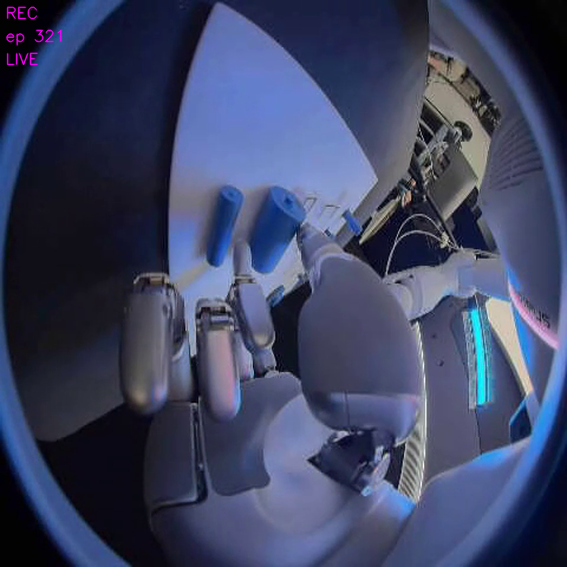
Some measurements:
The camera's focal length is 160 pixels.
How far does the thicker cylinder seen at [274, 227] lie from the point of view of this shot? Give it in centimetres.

12.4 centimeters

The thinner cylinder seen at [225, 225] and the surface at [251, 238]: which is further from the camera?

the surface at [251, 238]

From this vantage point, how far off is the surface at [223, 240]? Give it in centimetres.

9.9 centimeters

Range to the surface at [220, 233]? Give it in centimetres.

9.4 centimeters

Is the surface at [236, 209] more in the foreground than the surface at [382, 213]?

yep

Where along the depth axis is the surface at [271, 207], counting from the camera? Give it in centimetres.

11.7 centimeters

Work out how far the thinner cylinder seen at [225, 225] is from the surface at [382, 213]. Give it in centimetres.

187.4 centimeters

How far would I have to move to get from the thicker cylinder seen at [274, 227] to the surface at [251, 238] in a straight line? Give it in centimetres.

3.2 centimeters

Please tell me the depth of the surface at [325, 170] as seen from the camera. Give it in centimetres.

14.8 centimeters

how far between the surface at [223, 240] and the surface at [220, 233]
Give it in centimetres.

0.5 centimeters

